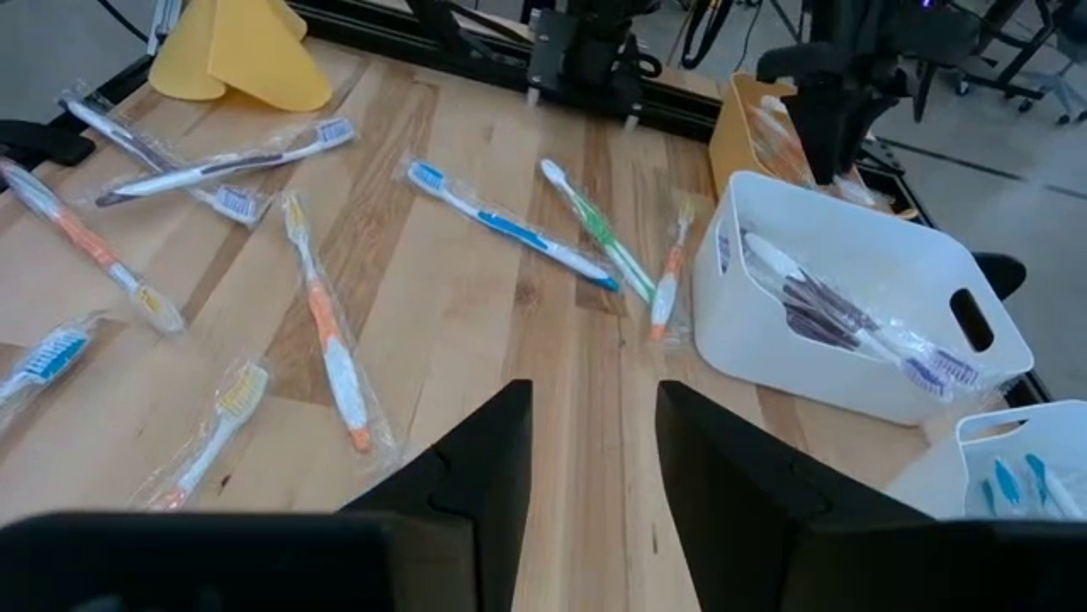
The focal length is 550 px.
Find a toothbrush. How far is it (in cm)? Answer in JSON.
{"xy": [425, 175], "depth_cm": 43.2}
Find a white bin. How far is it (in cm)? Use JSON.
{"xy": [895, 264], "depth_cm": 43.7}
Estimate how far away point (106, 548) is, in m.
0.036
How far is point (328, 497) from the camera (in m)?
0.264
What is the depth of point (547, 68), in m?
0.571
